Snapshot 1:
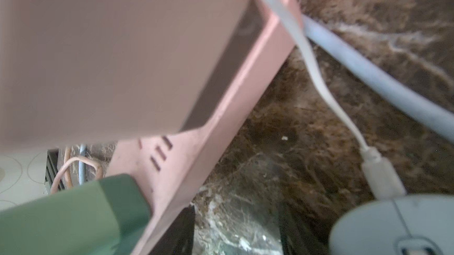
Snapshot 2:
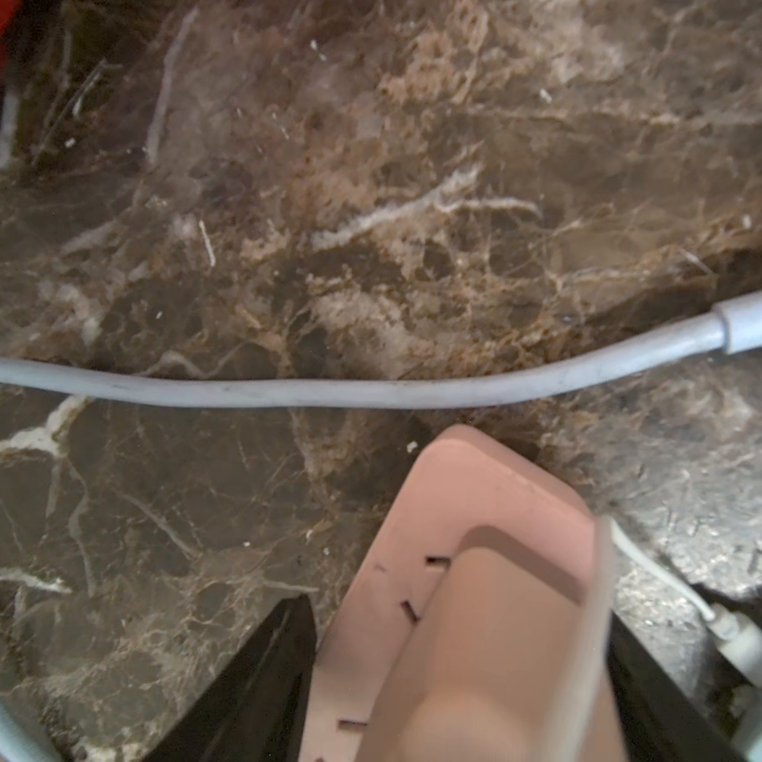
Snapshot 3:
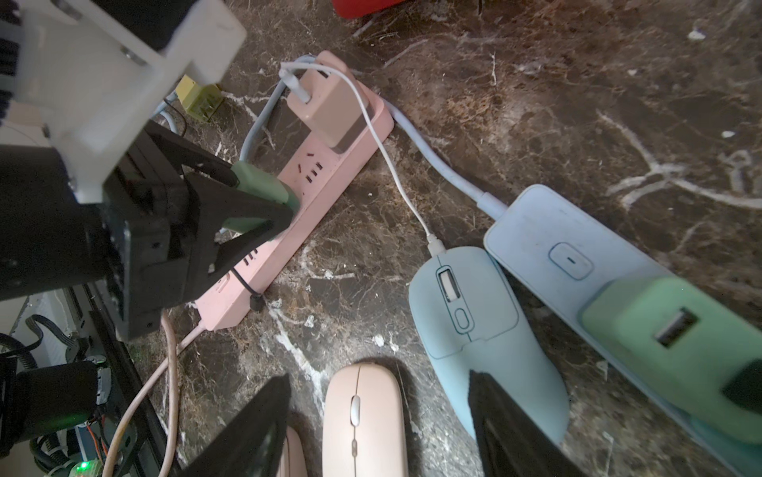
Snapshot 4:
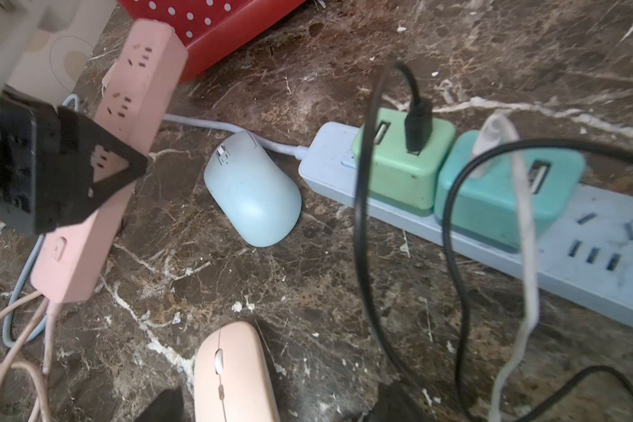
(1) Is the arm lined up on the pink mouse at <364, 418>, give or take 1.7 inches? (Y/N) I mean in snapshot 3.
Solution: N
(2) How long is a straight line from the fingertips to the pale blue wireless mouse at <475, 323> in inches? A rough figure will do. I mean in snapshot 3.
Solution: The fingertips are 3 inches from the pale blue wireless mouse at <475, 323>.
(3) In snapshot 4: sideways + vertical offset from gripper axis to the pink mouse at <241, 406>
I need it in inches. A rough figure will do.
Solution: About 1 inch left and 3 inches down.
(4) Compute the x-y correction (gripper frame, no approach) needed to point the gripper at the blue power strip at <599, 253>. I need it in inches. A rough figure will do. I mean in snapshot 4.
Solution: That's 5 inches right and 1 inch up.
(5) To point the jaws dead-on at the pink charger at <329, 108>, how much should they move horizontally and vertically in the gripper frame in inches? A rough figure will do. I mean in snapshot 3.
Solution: Slide 1 inch left and 3 inches up.
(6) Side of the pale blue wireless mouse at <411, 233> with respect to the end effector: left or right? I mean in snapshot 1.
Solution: right
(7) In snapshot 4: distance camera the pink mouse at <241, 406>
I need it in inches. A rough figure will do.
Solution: The pink mouse at <241, 406> sits about 7 inches away.
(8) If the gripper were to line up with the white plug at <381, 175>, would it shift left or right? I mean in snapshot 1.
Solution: The answer is right.
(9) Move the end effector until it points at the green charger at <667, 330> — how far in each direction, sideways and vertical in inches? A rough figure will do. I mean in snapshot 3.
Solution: 3 inches right and 1 inch up should do it.
